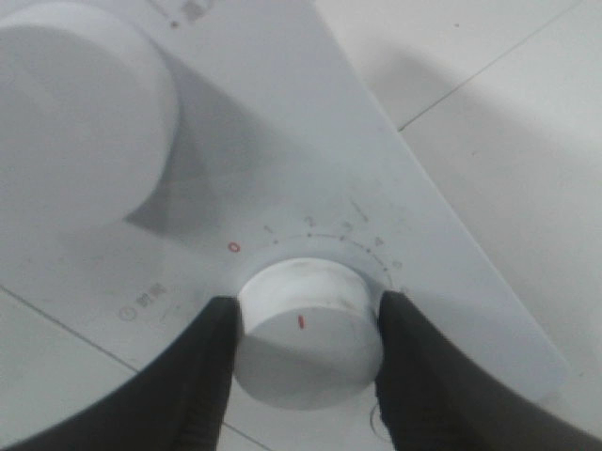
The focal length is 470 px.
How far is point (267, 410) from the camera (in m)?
0.145
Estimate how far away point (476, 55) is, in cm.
40.7
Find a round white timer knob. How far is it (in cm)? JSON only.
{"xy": [310, 349], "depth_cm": 10.8}
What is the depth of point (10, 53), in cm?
7.2
